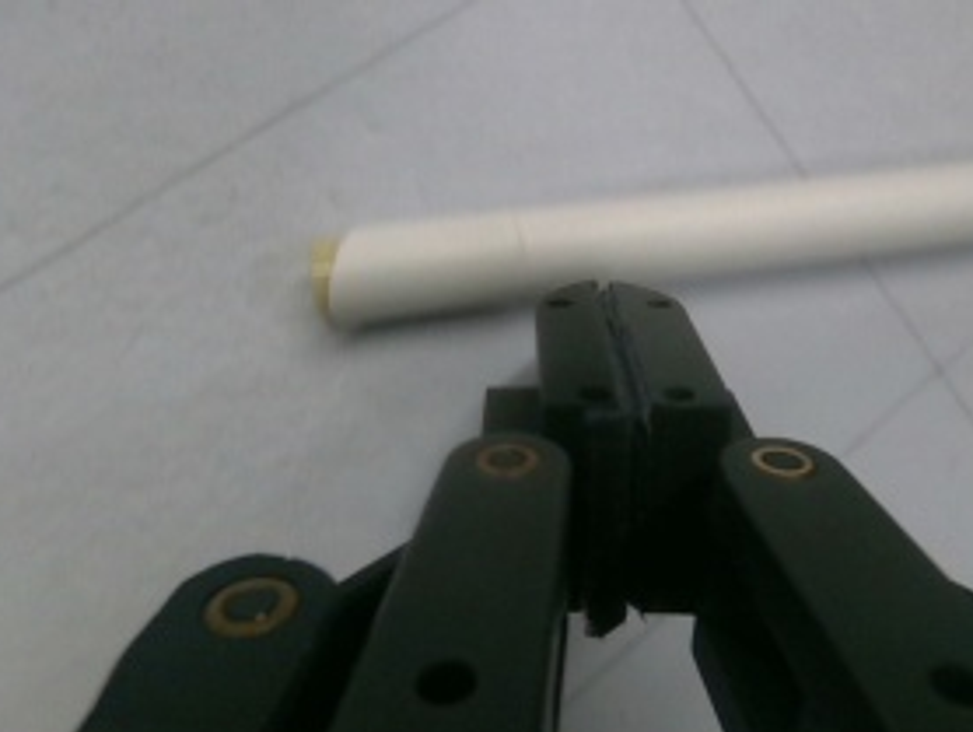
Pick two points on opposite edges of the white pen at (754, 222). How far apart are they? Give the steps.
Actual size ≈ 1.3 cm
Edge pixels: (749, 184), (760, 267)
Apparent size = √((760 - 749)² + (267 - 184)²) = 84 px
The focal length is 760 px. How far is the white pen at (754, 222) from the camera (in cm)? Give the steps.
Distance from the camera = focal length × actual size / apparent size = 760 × 1.3 / 84 = 11.8 cm
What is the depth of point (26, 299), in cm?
10.0
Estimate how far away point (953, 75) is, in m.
0.13
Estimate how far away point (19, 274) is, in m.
0.10
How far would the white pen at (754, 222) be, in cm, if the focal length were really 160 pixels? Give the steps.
Distance from the camera = focal length × actual size / apparent size = 160 × 1.3 / 84 = 2.5 cm
